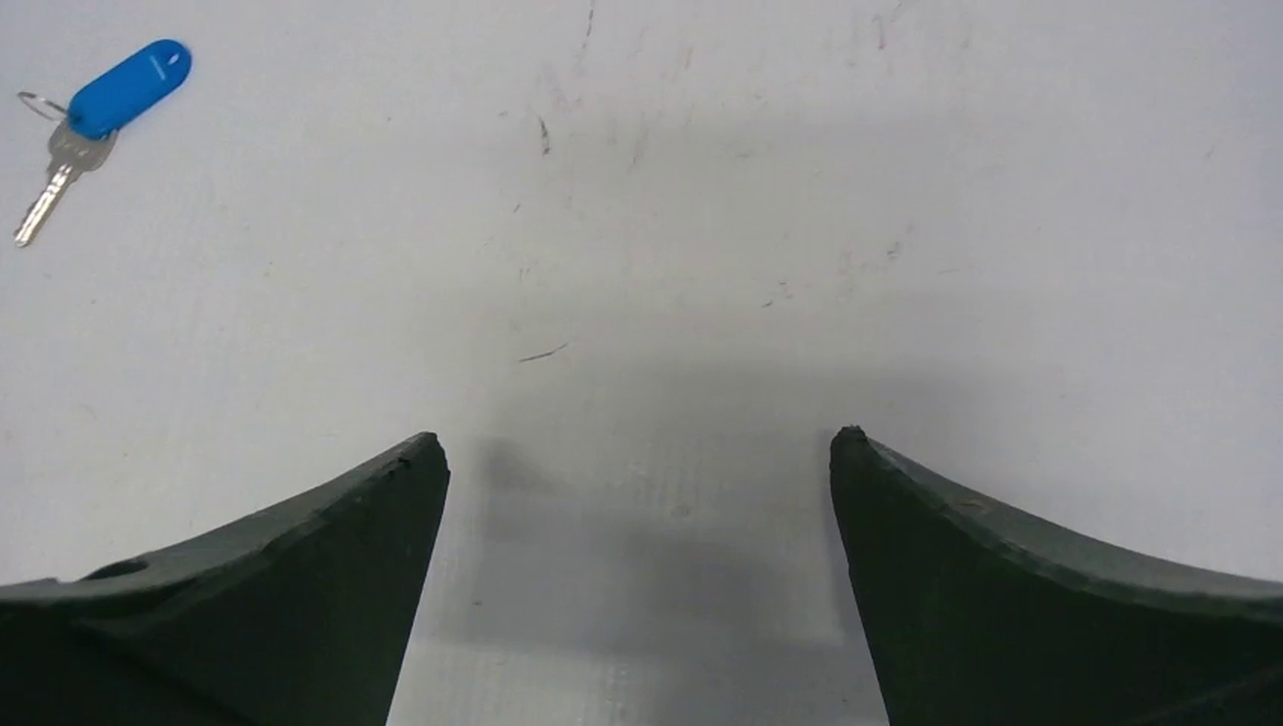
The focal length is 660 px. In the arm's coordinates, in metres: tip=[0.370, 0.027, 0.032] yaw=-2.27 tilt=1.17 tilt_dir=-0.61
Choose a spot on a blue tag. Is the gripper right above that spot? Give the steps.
Blue tag: at (149, 74)
Where the gripper would land: (652, 458)
Error right in the image ≈ -0.174 m
Error up in the image ≈ 0.136 m
Image right, in the arm's axes = (cos(yaw), sin(yaw)) = (cos(-2.27), sin(-2.27)) = (-0.644, -0.765)
Image up, in the arm's axes = (-sin(yaw), cos(yaw)) = (0.765, -0.644)
Move = error right × image right + error up × image up = -0.174 × (-0.644, -0.765) + 0.136 × (0.765, -0.644) = (0.216, 0.046) m
Target = tip + move = (0.370, 0.027) + (0.216, 0.046) = (0.586, 0.073) m
Distance to move = √(0.216² + 0.046²) = 0.221 m
Lined up (within 0.02 m)? 0.221 ≥ 0.02, so no
